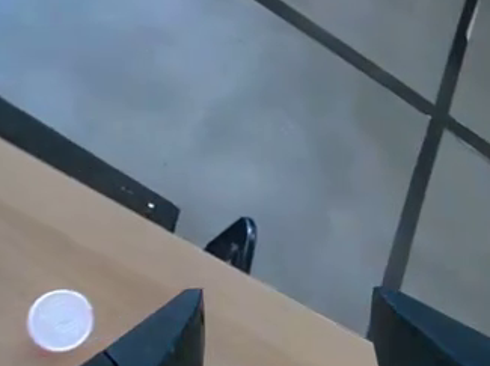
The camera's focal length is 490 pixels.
Would you say the white cap seen at (61, 312) is narrower than 1.1cm? Write 1 for yes and 0 for no.
=> 0
Which direction must the white cap seen at (61, 312) be moved, horizontally, to be centred in the photograph?
=> right
